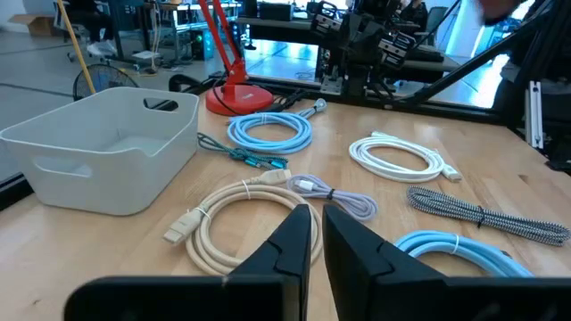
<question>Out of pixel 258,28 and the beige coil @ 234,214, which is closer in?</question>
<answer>The beige coil @ 234,214</answer>
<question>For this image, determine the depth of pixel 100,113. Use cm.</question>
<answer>40.2 centimeters</answer>
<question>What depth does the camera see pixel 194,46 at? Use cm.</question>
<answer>480.0 centimeters</answer>
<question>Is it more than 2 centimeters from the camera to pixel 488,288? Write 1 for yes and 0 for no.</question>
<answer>1</answer>
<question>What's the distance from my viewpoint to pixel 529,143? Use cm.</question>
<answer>58.6 centimeters</answer>
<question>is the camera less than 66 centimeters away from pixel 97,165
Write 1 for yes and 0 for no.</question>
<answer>1</answer>
